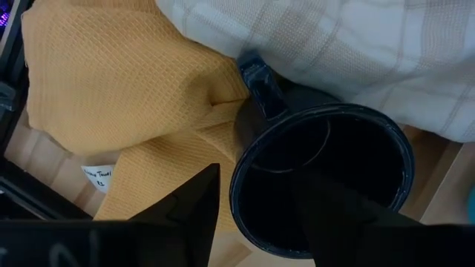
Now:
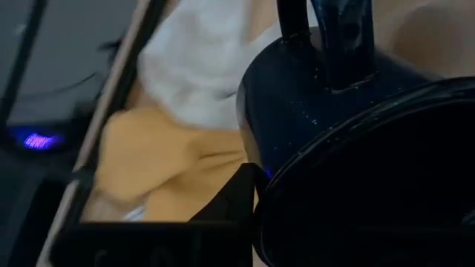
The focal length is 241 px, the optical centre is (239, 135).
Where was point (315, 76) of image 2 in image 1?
moved
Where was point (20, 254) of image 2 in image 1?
out of view
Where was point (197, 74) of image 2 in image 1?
out of view
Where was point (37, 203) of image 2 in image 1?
out of view
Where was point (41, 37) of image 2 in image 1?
out of view
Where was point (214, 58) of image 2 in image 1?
out of view
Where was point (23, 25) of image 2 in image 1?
out of view
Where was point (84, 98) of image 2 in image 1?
out of view
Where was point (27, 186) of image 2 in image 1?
out of view
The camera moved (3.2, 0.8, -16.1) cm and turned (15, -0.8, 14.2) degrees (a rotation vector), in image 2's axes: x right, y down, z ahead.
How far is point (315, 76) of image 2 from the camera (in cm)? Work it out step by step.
In image 1: it moved, so can't triangulate
Depth by eye: about 9.1 cm
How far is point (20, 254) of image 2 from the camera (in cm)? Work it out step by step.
In image 1: out of view, so can't triangulate
Depth by eye: about 65.6 cm
